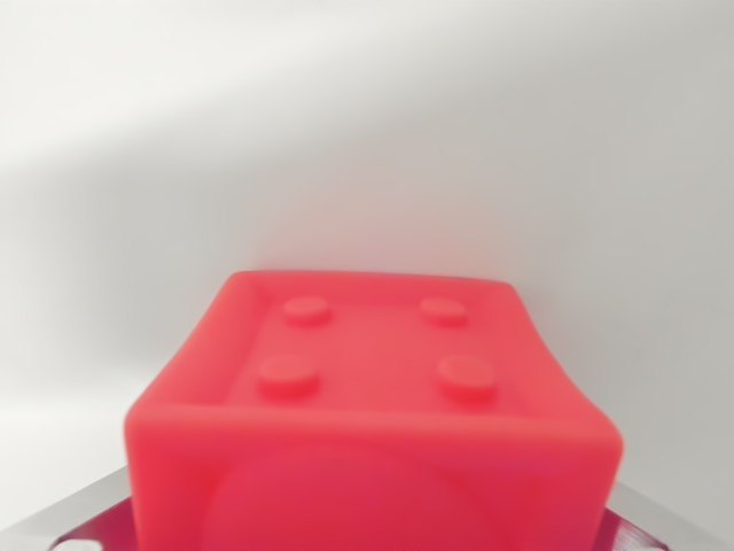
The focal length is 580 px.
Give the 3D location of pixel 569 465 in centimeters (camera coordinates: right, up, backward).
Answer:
(2.3, -2.2, -6.8)

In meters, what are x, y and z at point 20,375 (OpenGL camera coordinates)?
(-0.073, -0.020, -0.119)

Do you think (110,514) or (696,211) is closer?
(110,514)

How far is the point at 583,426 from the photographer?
68 mm

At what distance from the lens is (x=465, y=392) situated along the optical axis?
0.233ft

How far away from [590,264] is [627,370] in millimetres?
24

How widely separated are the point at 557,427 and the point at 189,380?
44 mm

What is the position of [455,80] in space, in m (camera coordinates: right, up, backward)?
(0.014, 0.034, -0.102)

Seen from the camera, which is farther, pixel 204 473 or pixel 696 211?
pixel 696 211

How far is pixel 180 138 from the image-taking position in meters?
0.106

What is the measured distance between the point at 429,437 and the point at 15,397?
0.319ft

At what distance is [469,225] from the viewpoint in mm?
110

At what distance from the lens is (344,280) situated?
10.2cm

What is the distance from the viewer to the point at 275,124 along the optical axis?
0.105m

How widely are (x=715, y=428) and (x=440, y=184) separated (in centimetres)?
7.7

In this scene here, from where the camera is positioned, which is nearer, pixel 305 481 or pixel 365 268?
pixel 305 481

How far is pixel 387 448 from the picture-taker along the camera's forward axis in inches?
2.61

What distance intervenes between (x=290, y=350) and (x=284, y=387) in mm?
12

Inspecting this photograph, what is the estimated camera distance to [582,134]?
0.343 ft

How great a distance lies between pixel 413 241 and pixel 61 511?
0.071 m

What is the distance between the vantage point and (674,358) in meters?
0.117
